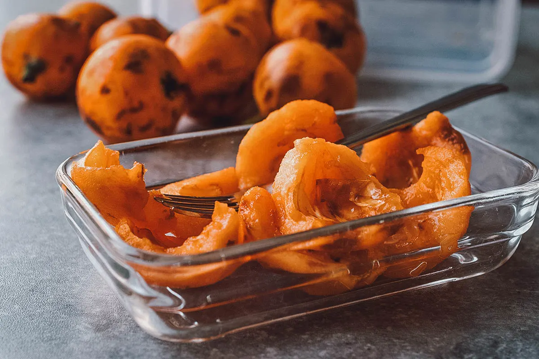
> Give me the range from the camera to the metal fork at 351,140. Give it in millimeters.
Roughly 429 mm
